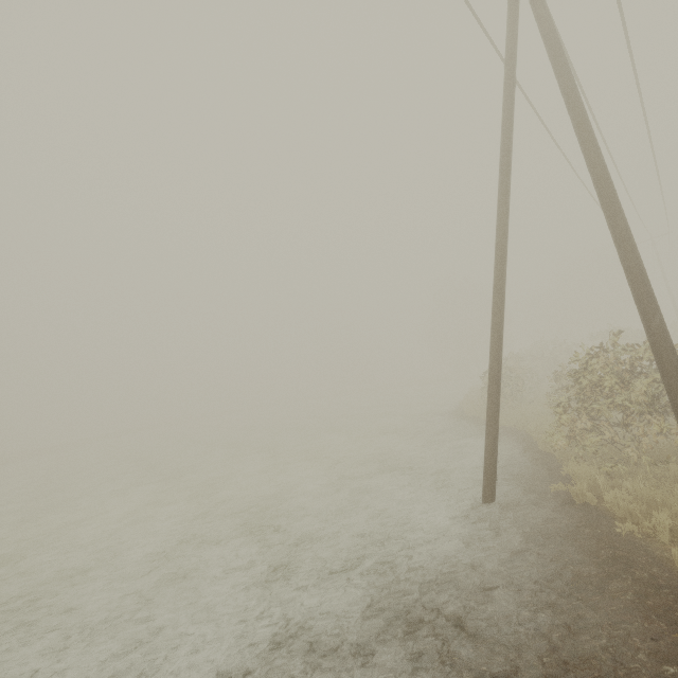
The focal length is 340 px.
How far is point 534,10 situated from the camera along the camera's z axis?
6.41 meters

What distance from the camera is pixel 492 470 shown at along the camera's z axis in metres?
7.60

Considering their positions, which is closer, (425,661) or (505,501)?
(425,661)

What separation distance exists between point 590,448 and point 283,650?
800 centimetres

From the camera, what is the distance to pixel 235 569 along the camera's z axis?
7.00m

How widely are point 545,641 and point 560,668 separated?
367mm

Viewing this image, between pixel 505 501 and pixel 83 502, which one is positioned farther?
pixel 83 502

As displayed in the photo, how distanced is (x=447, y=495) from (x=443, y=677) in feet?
17.5

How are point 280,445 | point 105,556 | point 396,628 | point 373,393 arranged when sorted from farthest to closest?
point 373,393
point 280,445
point 105,556
point 396,628

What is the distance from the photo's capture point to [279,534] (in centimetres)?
834

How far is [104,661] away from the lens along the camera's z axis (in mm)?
4965

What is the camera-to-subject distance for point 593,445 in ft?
27.3

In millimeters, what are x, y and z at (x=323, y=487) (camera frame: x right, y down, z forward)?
(-520, 5035, 11469)

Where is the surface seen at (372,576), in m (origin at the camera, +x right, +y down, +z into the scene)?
(0.57, 4.09, 5.83)

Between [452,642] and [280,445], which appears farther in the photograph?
[280,445]

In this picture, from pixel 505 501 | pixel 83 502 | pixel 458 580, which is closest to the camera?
pixel 458 580

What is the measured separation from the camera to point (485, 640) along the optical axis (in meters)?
4.07

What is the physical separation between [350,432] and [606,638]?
1871 centimetres
